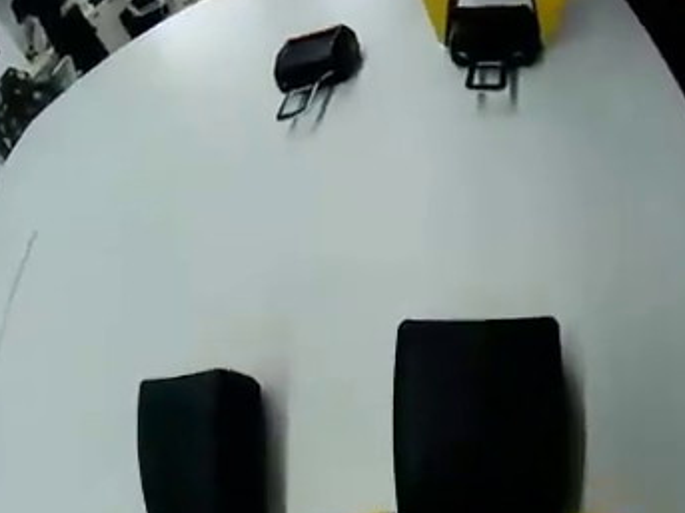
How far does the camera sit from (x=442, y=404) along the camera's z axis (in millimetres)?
108

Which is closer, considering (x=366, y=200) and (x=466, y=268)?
(x=466, y=268)

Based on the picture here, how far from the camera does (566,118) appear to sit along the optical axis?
186 mm

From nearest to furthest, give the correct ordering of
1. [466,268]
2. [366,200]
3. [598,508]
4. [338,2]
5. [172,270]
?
[598,508] → [466,268] → [366,200] → [172,270] → [338,2]

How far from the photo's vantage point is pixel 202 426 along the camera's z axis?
13.9 centimetres

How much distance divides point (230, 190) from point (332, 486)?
0.561 feet

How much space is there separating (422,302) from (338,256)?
46mm

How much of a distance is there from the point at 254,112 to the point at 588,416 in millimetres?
268

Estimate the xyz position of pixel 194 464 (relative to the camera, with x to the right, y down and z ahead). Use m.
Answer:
(-0.058, 0.070, 0.135)

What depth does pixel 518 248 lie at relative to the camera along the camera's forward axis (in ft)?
0.523

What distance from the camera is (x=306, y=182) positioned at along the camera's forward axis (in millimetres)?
222

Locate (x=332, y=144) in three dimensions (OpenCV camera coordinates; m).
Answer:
(-0.008, -0.062, 0.231)

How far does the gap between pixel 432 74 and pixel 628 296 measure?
0.566 ft

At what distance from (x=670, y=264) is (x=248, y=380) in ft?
0.570

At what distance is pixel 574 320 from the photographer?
0.448ft

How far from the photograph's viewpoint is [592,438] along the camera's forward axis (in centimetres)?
11.4

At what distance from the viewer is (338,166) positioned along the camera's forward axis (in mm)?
220

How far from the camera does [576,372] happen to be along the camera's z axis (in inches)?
5.01

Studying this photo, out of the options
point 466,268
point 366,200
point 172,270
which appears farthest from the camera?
point 172,270

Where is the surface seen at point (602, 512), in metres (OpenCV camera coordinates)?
(0.080, 0.084, 0.100)

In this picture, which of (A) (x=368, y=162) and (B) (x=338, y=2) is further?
(B) (x=338, y=2)

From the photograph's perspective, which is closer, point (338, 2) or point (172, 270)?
point (172, 270)

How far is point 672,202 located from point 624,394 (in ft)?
0.303
